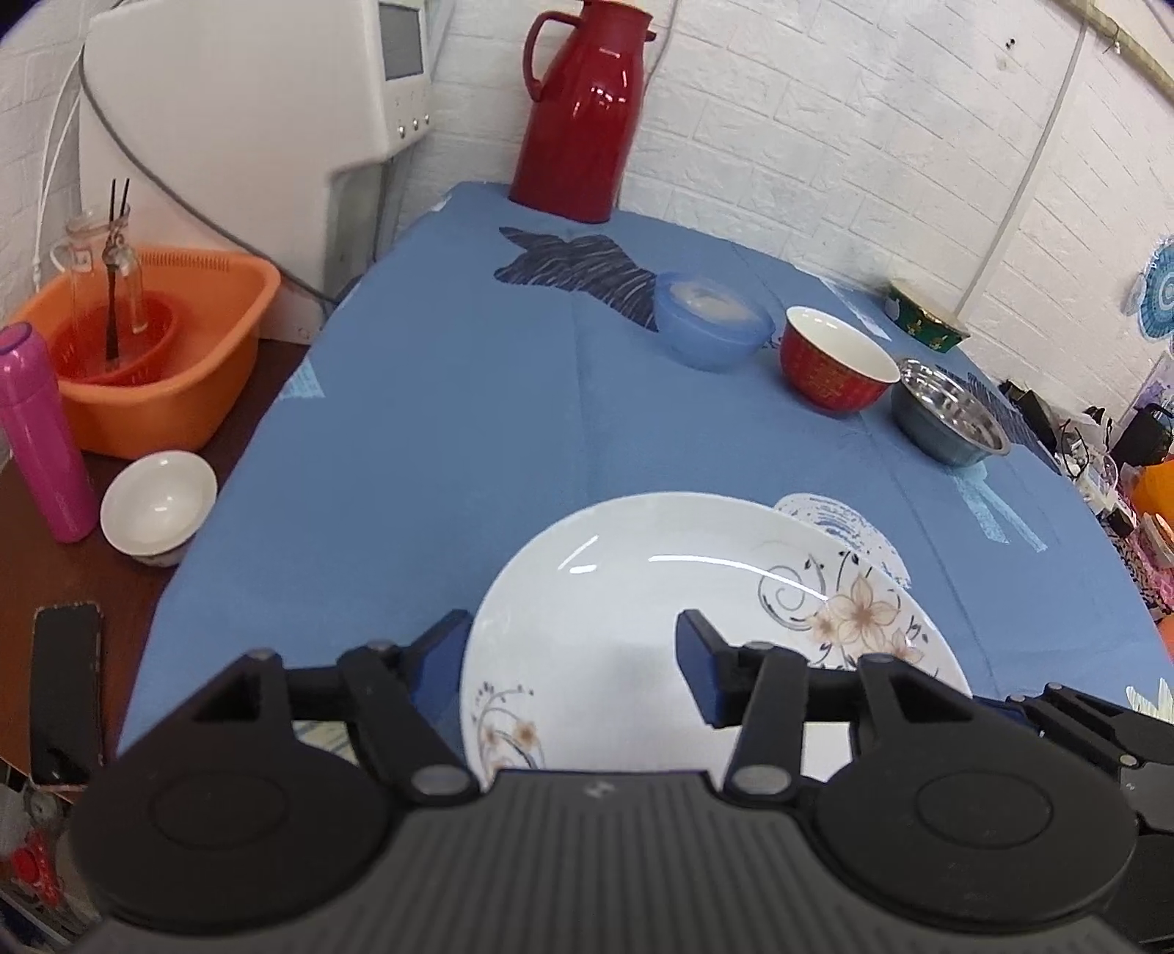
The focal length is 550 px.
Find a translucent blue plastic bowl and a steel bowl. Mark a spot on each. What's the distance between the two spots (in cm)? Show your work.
Translucent blue plastic bowl: pixel (711, 329), depth: about 37.5 cm
Steel bowl: pixel (943, 435), depth: about 40.0 cm
Offset in the image plane: about 22.2 cm
Depth offset = 40.0 - 37.5 = 2.5 cm
Straight-line distance = sqrt(offset in the image plane^2 + depth offset^2) = sqrt(22.2^2 + 2.5^2) = 22.3 cm
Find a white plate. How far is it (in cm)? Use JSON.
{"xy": [613, 700], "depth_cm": 16.3}
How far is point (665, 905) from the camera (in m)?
0.04
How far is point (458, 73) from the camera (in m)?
0.56
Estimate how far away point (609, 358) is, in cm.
37.9
